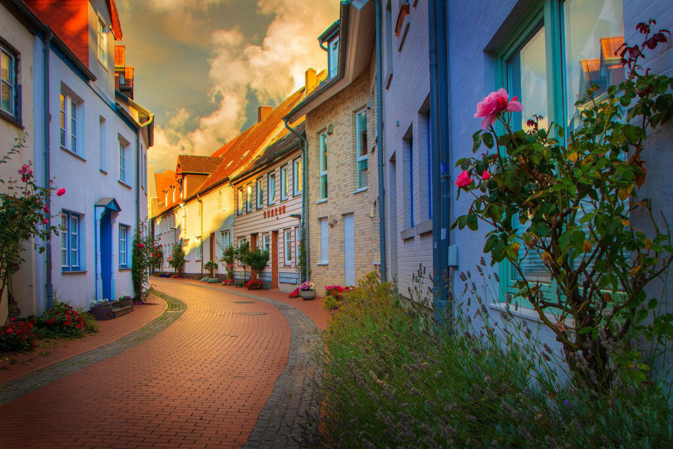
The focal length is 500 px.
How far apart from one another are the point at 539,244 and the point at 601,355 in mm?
754

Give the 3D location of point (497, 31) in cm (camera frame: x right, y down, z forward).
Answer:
(124, -149, 387)

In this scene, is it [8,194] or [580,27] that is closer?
[580,27]

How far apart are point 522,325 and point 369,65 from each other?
491 inches

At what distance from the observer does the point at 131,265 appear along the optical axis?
16047 millimetres

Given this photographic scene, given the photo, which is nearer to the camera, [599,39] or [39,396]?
[599,39]

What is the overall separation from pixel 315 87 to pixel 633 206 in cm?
2169

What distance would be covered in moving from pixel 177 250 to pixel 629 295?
37.3m

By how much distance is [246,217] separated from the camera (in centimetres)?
2592

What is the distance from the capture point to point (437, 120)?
17.5ft

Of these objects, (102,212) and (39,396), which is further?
(102,212)

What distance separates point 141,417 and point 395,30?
734cm

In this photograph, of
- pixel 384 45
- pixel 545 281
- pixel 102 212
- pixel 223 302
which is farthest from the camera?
pixel 223 302

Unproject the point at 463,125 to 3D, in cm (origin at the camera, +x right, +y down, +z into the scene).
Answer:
(122, -96, 482)

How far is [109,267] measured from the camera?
14.0m

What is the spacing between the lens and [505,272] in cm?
399

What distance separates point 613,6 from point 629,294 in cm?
156

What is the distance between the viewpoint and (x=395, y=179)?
31.7 feet

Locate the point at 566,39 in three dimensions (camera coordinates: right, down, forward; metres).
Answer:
(1.43, -1.15, 3.13)

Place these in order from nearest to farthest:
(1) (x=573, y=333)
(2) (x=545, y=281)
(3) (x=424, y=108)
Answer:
1. (1) (x=573, y=333)
2. (2) (x=545, y=281)
3. (3) (x=424, y=108)

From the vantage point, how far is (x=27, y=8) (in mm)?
8992

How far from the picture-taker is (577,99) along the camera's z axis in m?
2.99

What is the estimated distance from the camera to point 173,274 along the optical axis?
130 ft
